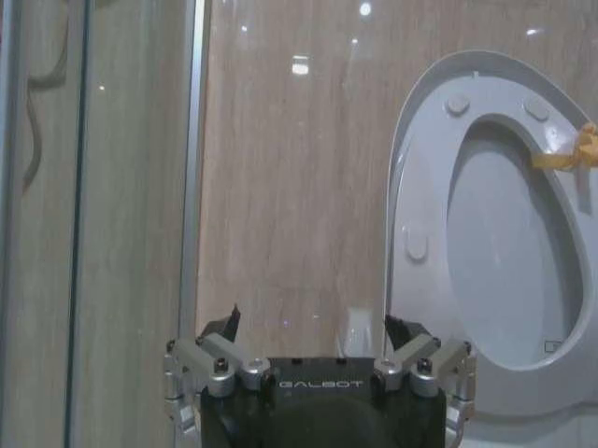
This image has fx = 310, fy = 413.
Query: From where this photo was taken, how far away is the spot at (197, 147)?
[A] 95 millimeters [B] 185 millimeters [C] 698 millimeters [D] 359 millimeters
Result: [C] 698 millimeters
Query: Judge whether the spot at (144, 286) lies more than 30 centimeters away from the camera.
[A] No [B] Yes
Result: [B] Yes
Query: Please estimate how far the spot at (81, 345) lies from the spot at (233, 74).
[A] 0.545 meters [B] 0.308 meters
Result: [A] 0.545 meters
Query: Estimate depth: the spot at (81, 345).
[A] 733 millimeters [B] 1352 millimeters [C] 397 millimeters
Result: [C] 397 millimeters
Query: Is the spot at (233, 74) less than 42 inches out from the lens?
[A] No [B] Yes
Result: [B] Yes
